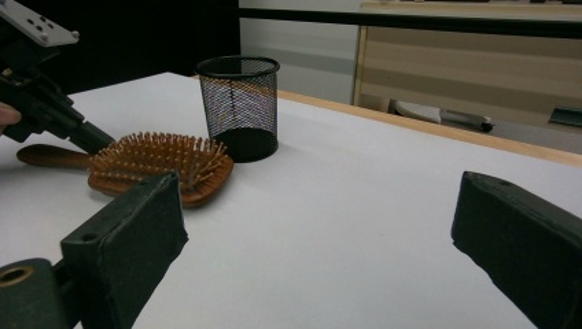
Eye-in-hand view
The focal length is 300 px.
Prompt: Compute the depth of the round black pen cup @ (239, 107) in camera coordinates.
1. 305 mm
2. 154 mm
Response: 1

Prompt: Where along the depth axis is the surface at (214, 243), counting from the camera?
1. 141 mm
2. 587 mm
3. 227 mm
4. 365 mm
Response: 3

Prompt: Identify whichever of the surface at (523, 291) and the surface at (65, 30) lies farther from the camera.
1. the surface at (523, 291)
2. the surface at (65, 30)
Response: 2

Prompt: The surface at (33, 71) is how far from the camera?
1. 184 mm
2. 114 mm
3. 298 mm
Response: 3

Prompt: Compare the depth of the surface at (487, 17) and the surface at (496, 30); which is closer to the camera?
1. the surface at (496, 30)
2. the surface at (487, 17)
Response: 1

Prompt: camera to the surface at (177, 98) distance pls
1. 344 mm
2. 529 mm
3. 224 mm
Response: 2

